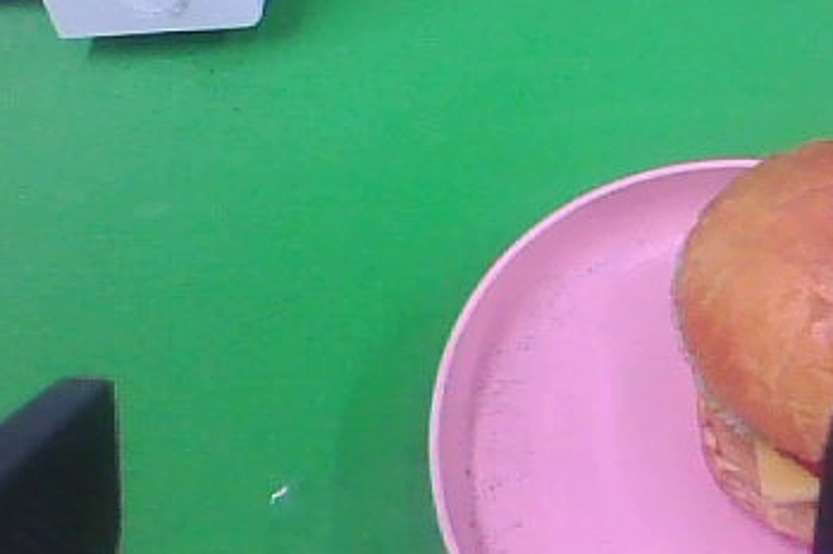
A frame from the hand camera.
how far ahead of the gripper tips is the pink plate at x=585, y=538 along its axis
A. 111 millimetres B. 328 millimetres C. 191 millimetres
C
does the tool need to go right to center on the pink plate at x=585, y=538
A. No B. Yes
B
